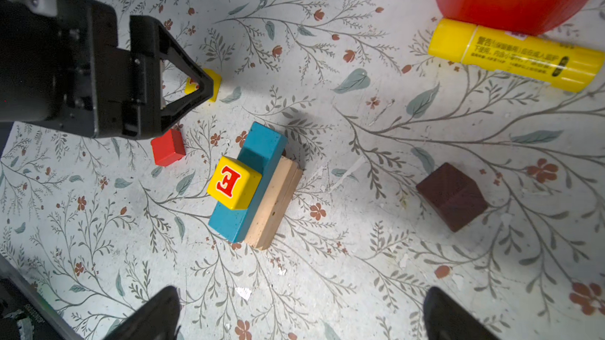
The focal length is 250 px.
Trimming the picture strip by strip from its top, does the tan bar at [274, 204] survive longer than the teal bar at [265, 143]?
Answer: yes
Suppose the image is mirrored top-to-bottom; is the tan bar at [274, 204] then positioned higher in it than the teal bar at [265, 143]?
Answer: yes
